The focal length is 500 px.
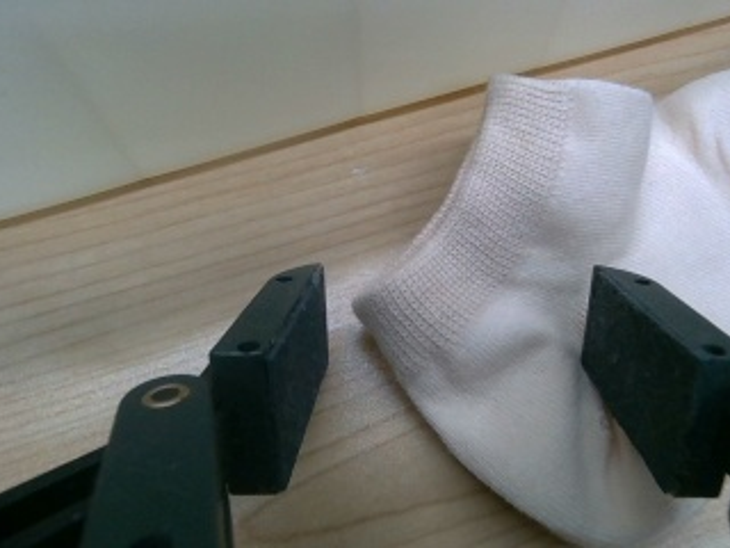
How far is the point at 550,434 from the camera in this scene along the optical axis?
0.09 metres

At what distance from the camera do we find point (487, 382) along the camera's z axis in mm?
103

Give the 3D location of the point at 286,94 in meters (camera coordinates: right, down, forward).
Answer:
(-0.018, -0.042, 0.119)

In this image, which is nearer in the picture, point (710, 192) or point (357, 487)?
point (357, 487)

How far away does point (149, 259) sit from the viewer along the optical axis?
12.3 centimetres

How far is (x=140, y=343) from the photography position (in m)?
0.11

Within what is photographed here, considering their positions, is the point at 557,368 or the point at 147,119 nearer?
the point at 557,368

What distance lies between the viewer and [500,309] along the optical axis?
10.5cm

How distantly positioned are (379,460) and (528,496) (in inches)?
1.17

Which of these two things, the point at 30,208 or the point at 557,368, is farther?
the point at 30,208

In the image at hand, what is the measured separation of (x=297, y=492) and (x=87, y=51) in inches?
3.58

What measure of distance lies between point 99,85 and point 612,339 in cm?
10.7

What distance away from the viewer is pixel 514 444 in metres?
0.10

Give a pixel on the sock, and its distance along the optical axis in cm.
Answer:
(518, 309), 9.9 cm

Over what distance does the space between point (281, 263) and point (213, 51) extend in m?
0.05

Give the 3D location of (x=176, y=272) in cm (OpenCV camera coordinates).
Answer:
(-4.4, 0.0, 12.1)

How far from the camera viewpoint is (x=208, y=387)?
0.216 feet

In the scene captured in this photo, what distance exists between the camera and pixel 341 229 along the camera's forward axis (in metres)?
0.13
